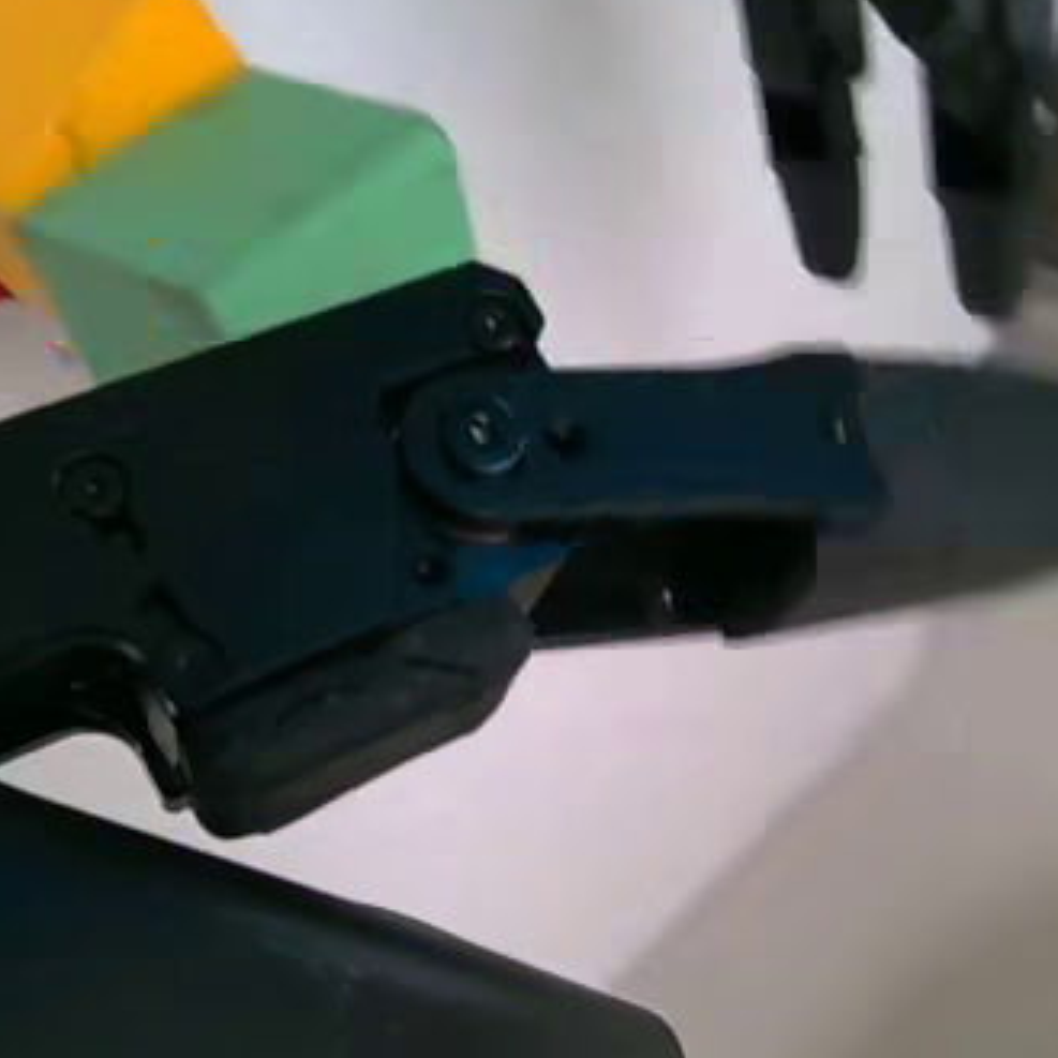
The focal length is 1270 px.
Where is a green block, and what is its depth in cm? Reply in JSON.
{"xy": [284, 200], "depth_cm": 17.5}
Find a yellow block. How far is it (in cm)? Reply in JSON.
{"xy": [49, 56], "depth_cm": 19.4}
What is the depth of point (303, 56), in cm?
32.5
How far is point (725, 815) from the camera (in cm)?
76.2
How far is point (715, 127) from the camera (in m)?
0.477
